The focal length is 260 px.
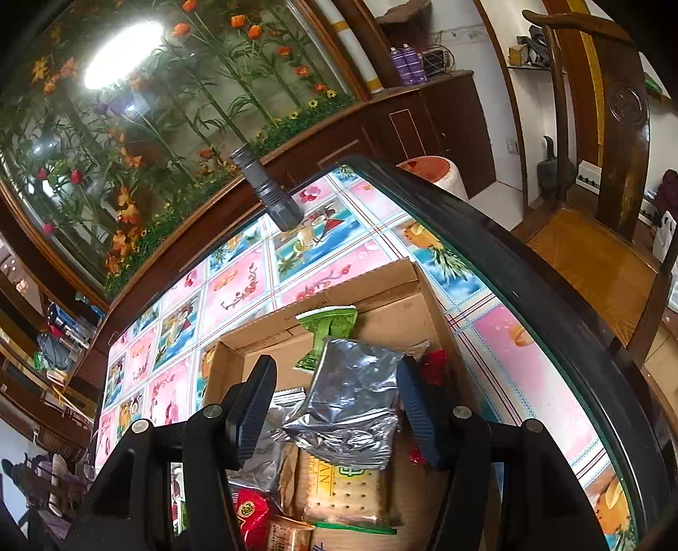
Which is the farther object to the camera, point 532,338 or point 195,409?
point 195,409

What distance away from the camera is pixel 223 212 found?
108.9 centimetres

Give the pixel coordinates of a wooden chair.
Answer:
[593, 237]

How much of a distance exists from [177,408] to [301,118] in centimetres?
121.7

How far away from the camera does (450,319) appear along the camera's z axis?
186 millimetres

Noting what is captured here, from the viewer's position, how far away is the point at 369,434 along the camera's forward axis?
11.9 centimetres

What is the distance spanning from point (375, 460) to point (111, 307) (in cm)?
163.0

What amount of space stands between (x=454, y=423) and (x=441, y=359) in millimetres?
97

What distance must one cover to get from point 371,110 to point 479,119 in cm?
62.4

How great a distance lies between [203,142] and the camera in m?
0.948

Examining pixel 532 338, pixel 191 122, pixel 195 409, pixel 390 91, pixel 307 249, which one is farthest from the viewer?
pixel 390 91

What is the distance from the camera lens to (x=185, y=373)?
30.5cm

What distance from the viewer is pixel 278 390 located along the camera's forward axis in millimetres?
218

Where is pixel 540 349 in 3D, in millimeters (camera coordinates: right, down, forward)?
(140, 39, 133)

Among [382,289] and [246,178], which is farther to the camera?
[246,178]

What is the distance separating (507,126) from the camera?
936 millimetres

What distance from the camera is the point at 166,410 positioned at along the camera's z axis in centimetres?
27.6

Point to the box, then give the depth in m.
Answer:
[394, 314], 0.211 m

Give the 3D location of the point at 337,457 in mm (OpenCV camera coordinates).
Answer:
(2, 86, 116)

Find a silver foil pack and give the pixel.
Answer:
(351, 403)
